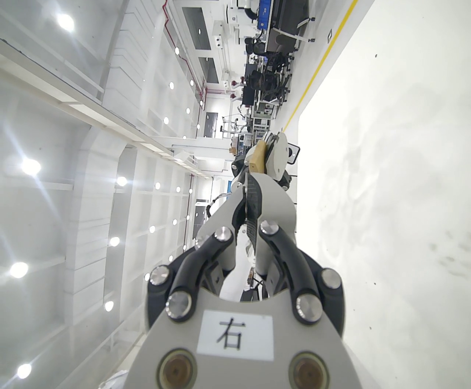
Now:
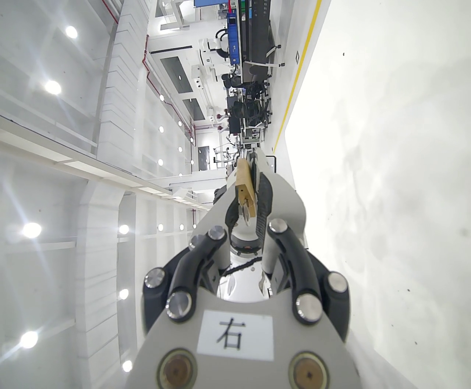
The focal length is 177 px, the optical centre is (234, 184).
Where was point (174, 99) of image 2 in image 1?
[190, 55]
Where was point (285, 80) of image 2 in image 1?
[311, 58]
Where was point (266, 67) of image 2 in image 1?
[294, 40]
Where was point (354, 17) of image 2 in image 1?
[391, 21]
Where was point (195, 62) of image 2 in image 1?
[219, 17]
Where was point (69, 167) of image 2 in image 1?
[73, 110]
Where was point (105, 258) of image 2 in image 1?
[100, 206]
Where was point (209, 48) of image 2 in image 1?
[238, 6]
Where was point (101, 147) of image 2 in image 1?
[107, 94]
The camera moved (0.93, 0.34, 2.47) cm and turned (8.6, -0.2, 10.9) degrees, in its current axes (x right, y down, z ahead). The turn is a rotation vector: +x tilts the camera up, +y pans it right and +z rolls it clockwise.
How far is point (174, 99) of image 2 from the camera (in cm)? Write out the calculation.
In image 1: (190, 55)
Lens distortion: small
With the camera's turn undone = (190, 55) rotated by (-8.6, 0.2, -10.9) degrees = (175, 101)
Shift in y = 101 - 99 = 2 px, too small to triangulate
Depth ≈ 653.1 cm
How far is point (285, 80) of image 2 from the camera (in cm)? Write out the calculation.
In image 1: (311, 58)
Lens distortion: small
With the camera's turn undone = (311, 58) rotated by (-8.6, 0.2, -10.9) degrees = (284, 83)
Shift in y = 83 - 80 = 3 px, too small to triangulate
Depth ≈ 295.3 cm
